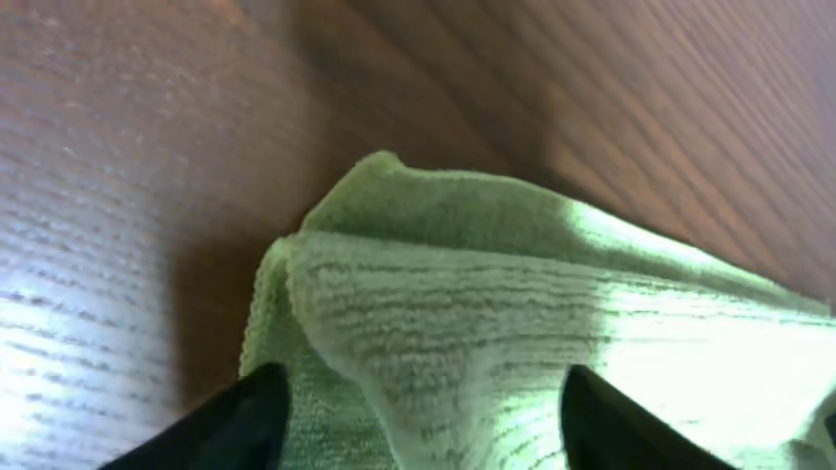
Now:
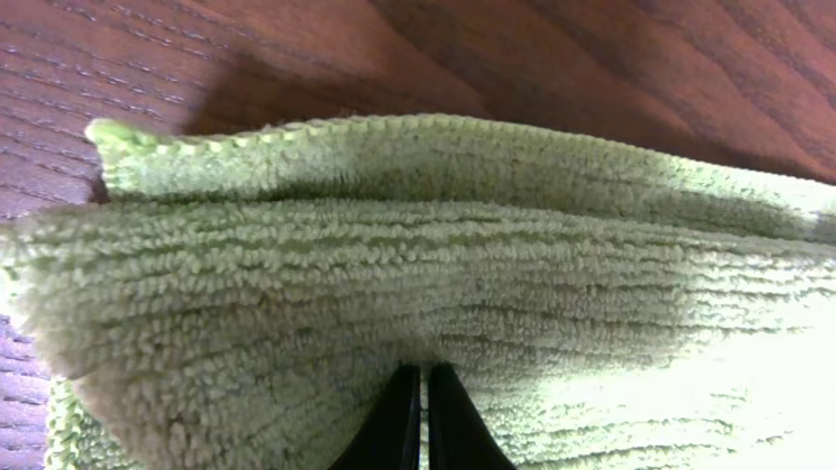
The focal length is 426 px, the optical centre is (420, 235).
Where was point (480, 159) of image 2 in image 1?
[507, 204]
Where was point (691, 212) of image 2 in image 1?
[625, 257]
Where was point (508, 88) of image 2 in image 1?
[521, 163]
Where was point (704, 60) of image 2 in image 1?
[630, 164]
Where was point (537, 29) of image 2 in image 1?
[540, 130]
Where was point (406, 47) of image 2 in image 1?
[467, 129]
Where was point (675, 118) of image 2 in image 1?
[614, 196]
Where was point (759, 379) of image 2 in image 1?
[667, 384]
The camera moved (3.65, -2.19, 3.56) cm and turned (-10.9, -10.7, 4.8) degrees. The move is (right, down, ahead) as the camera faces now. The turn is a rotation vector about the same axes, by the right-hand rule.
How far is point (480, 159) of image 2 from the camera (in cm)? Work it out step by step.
Match in image 1: (507, 204)
Lens distortion: small
Without the rotation = (507, 204) rotated by (10.9, 10.7, -4.8) degrees = (592, 104)
Shift in x = 592 - 480 = 112 px
Pixels from centre = 592 - 420 = 172 px
Depth = (focal length × move right - pixels from centre × move ahead) / shift = (426 × 3.65 - 172 × 3.56) / 112 = (1554.9 - 612.32) / 112 = 942.58 / 112 = 8.4 cm
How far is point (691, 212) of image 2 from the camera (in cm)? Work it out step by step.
Match in image 1: (625, 257)
Lens distortion: small
Without the rotation = (625, 257) rotated by (10.9, 10.7, -4.8) degrees = (735, 150)
Shift in y = 150 - 212 = -62 px
Pixels from centre = 150 - 235 = -85 px
Depth = (focal length × move down - pixels from centre × move ahead) / shift = (426 × (-2.19) - (-85) × 3.56) / (-62) = (-932.94 - (-302.6)) / (-62) = -630.34 / (-62) = 10.2 cm
